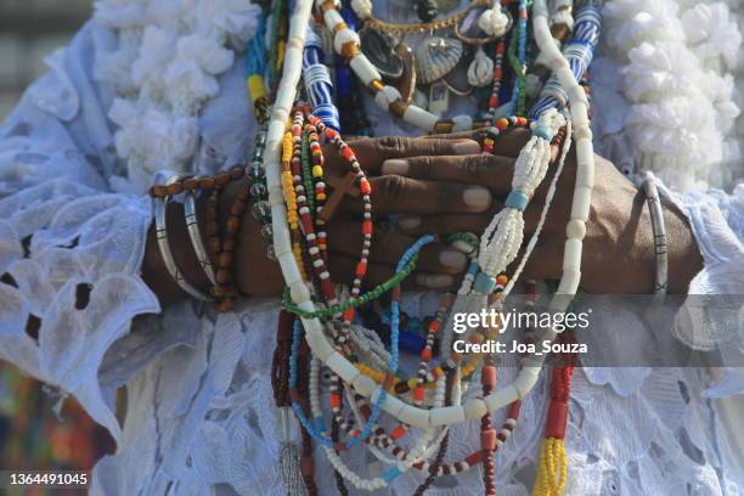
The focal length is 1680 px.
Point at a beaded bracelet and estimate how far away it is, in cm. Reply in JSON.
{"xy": [196, 235], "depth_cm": 86.7}
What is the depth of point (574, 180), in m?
0.82
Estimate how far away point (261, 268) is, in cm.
85.7
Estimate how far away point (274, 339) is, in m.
0.86
